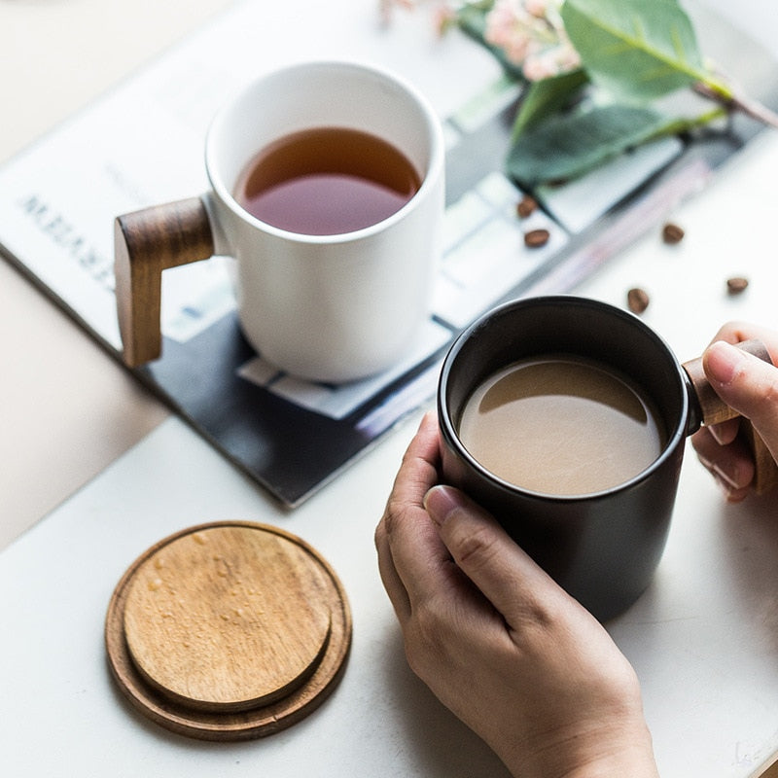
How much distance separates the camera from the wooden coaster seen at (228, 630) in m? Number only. 0.589
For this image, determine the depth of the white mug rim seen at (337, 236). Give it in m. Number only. 0.586
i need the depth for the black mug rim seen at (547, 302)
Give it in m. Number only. 0.557
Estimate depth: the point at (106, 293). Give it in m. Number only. 0.679
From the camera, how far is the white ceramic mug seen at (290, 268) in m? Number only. 0.597
